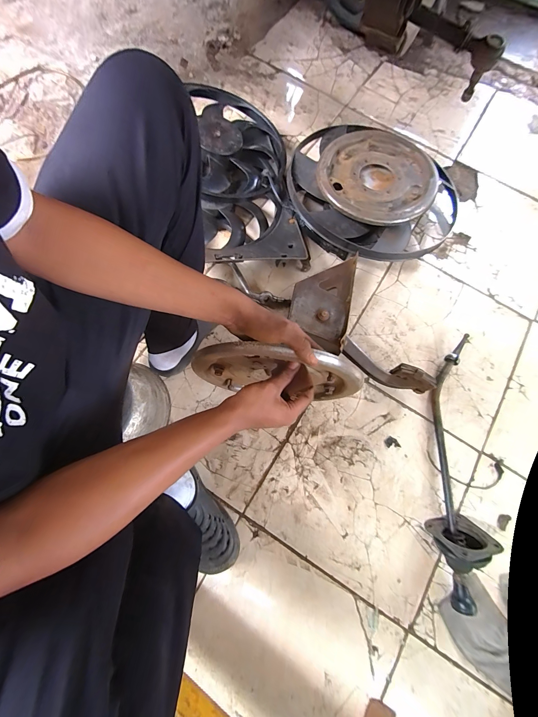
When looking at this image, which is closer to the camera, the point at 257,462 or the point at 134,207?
the point at 134,207

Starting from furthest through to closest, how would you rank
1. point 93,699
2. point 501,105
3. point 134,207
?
point 501,105 > point 134,207 > point 93,699

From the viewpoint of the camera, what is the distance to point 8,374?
0.902 feet

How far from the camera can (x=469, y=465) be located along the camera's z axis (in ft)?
2.049

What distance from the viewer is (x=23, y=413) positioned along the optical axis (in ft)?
0.918

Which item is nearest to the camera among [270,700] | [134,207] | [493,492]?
[134,207]

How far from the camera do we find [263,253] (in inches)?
26.95

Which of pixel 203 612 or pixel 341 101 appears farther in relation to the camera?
pixel 341 101

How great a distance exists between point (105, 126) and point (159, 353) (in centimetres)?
36.5

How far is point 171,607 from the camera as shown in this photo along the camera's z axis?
0.344m

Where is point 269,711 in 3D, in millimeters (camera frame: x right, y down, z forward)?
(0, 629, 503)

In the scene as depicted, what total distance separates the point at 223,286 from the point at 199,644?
0.643m

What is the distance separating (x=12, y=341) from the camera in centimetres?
26.9

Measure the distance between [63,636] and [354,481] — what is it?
0.518 metres

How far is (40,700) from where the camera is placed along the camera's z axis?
224 mm

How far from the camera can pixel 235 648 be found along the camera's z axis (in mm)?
528

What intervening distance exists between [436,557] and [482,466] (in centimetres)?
21.8

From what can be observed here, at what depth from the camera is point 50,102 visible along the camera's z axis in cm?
81.5

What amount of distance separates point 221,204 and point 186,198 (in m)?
0.324

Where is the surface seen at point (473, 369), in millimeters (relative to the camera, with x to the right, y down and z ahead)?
(497, 27, 684)

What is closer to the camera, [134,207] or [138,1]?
[134,207]

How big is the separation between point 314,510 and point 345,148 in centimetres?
86.6

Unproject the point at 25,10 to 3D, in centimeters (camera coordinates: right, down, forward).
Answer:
(-75.8, -108.5, 88.0)
